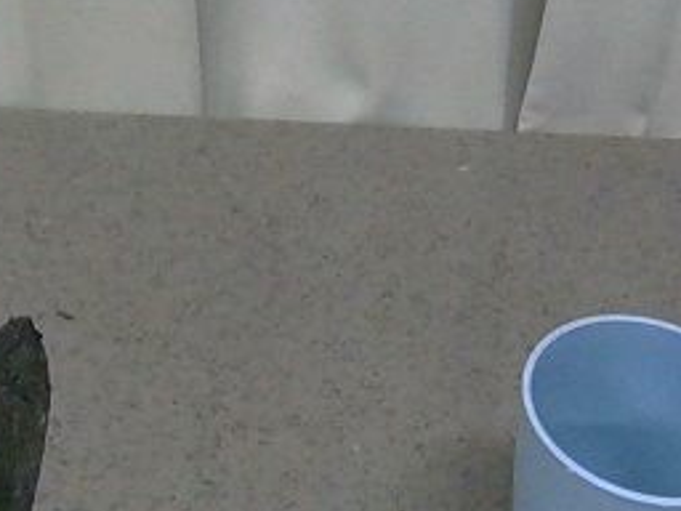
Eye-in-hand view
From the camera, how far is the point at (x=395, y=445)?
Answer: 45.1 centimetres
Need depth of the point at (x=129, y=83) from the camera.
Answer: 64.7 centimetres
What's the length of the vector from the point at (x=490, y=344) to the point at (x=674, y=467)?
Answer: 13.1 centimetres
Which of the two, the point at (x=259, y=35) or the point at (x=490, y=344), is further from the camera?
Answer: The point at (x=259, y=35)
